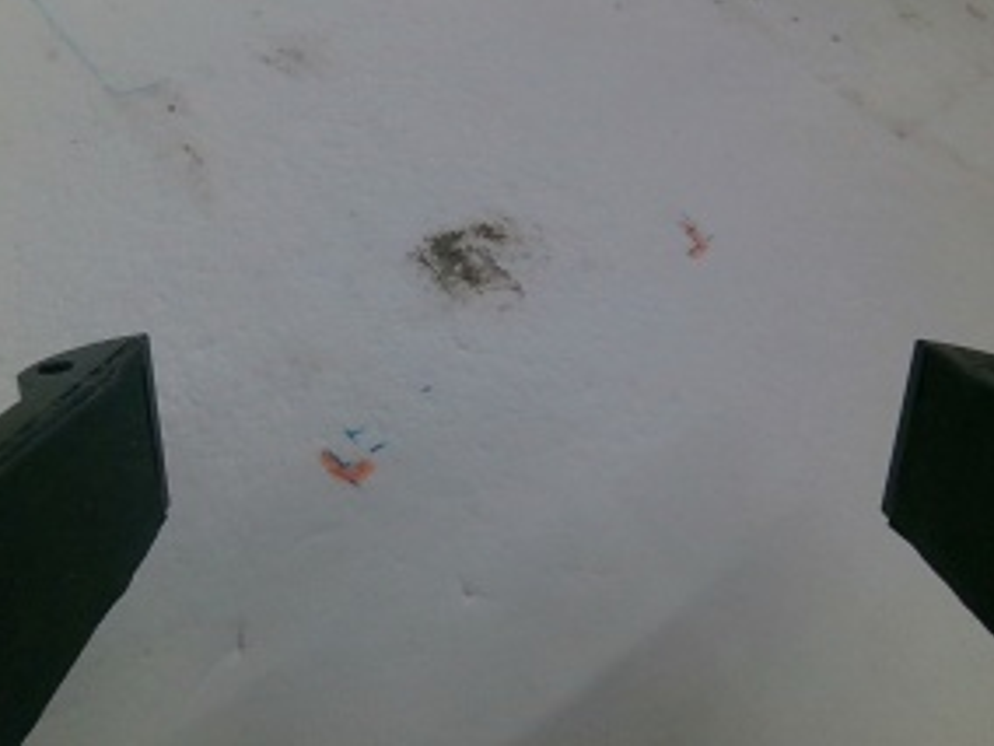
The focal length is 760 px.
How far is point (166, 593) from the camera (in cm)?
11.1
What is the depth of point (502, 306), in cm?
15.4
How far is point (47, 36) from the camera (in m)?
0.176
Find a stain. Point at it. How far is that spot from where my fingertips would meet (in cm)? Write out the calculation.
Where the fingertips would meet: at (517, 368), depth ≈ 11.2 cm
Stain: at (460, 253), depth ≈ 15.9 cm
Ahead = object depth − fingertip depth = 15.9 − 11.2 = 4.7 cm
Right of the fingertips ≈ -0.7 cm
Down from the fingertips ≈ -2.1 cm
Distance = √(ahead² + right² + down²) = √(4.7² + (-0.7)² + (-2.1)²) = 5.2 cm
